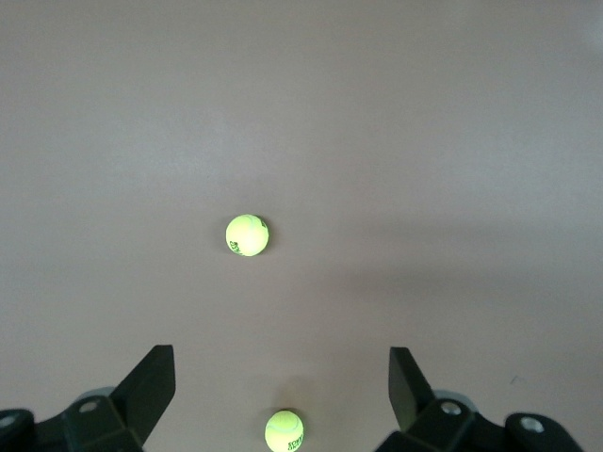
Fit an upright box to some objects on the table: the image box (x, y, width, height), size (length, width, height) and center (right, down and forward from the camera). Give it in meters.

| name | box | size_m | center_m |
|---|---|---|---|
| yellow tennis ball | [226, 214, 43, 42] | [0.064, 0.063, 0.053] | [-0.087, 0.013, 0.605] |

